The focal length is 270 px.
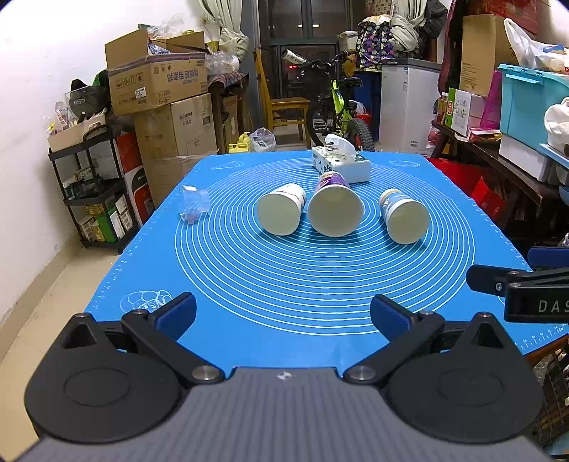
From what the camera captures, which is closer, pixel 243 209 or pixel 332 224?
pixel 332 224

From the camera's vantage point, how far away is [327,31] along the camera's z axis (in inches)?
96.26

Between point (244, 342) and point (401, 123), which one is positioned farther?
point (401, 123)

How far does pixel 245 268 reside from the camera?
34.4cm

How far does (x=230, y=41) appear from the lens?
1561mm

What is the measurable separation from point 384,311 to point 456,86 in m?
1.459

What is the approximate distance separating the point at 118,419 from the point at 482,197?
1.099 meters

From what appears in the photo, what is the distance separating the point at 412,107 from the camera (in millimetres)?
1352

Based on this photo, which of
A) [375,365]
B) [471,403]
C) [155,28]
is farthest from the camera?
[155,28]

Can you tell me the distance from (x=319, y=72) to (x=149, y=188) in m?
1.217

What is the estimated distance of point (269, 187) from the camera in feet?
1.801

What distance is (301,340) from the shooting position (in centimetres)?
24.9

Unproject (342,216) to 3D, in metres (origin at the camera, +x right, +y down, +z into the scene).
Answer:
(0.080, -0.023, 0.373)

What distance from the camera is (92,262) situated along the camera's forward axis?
104.2 centimetres

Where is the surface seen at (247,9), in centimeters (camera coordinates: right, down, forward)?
(-35.3, -204.3, 177.6)

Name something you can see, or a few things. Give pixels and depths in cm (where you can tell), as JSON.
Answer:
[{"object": "small clear plastic bag", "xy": [193, 205]}, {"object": "white tissue box", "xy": [341, 164], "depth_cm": 51.3}, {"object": "small white paper cup", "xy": [280, 214], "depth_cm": 38.3}, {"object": "blue-and-yellow-banded paper cup", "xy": [403, 216], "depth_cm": 34.6}, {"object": "larger purple-printed paper cup", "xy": [335, 210], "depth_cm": 37.0}]

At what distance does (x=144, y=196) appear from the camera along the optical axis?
1223 millimetres

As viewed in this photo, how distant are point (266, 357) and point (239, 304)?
0.256 feet
